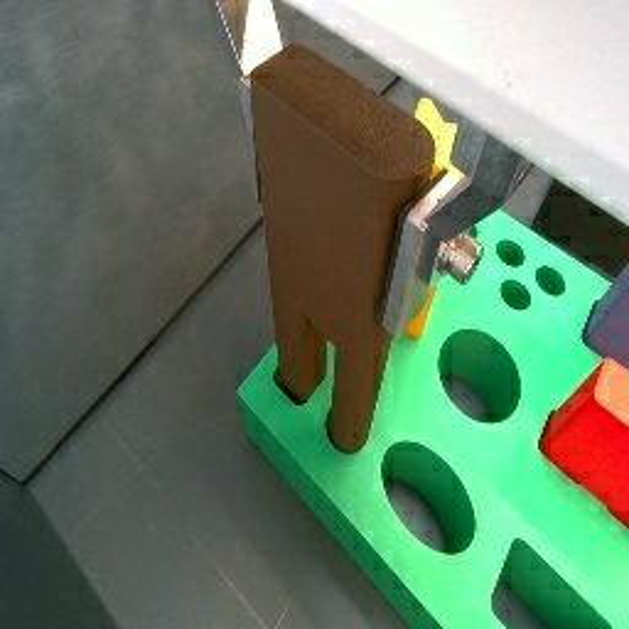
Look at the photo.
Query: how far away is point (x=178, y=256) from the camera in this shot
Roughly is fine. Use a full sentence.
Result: The z-distance from the camera to point (x=178, y=256) is 33 centimetres.
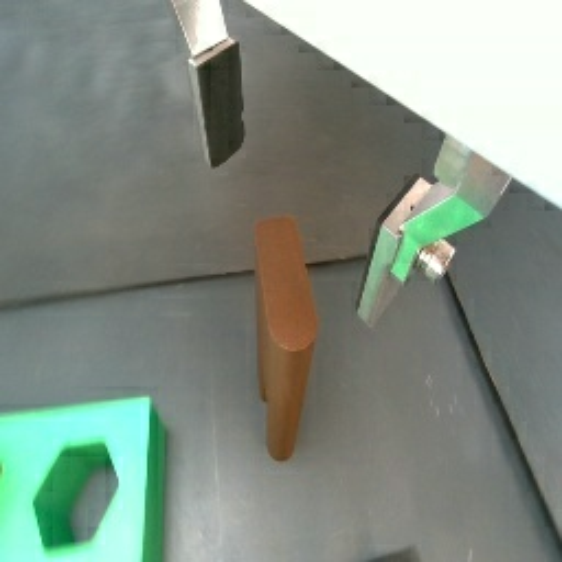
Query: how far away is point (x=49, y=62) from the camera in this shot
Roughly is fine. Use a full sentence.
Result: The z-distance from the camera to point (x=49, y=62) is 30 centimetres.
